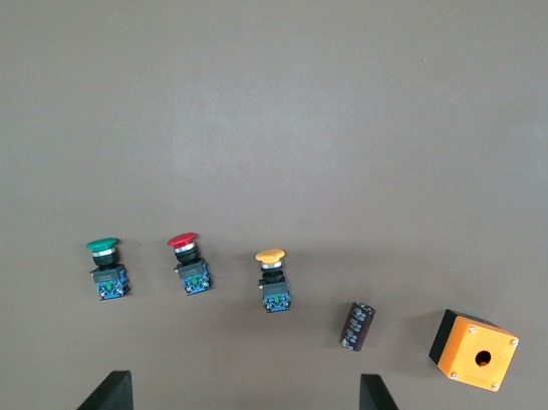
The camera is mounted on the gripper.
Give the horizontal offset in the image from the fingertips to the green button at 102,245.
It comes to 8.2 in left.
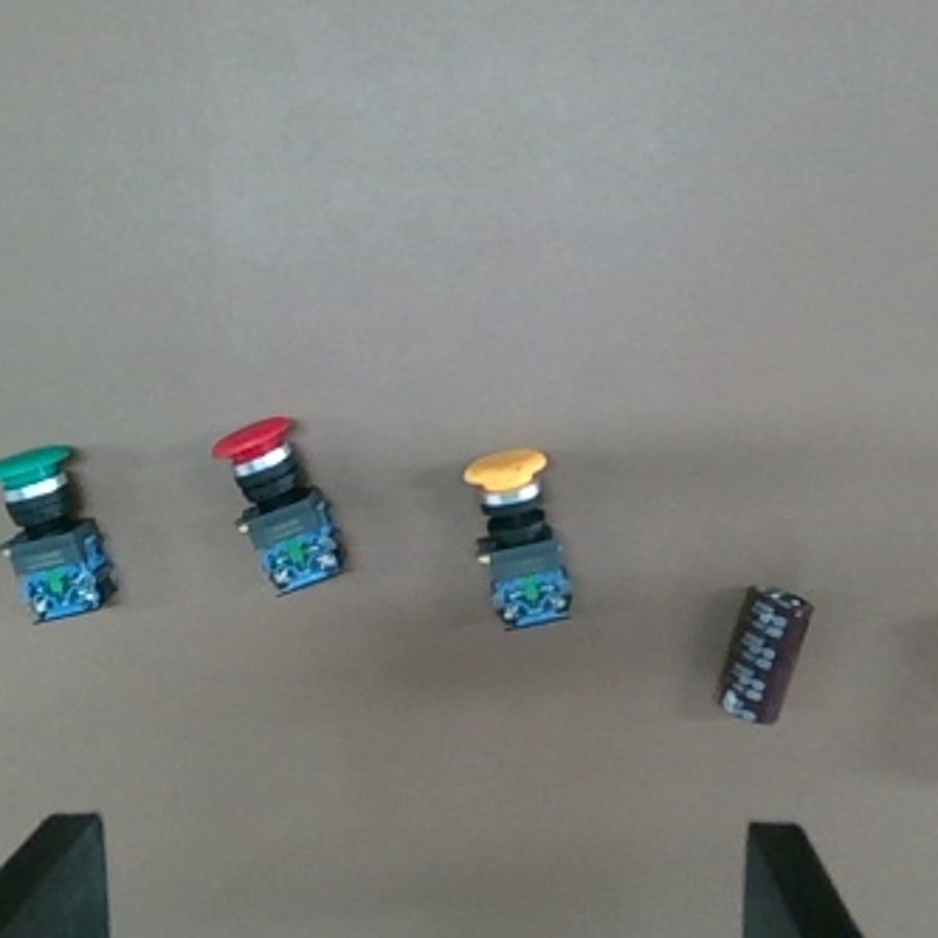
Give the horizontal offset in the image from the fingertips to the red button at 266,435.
It comes to 3.8 in left.
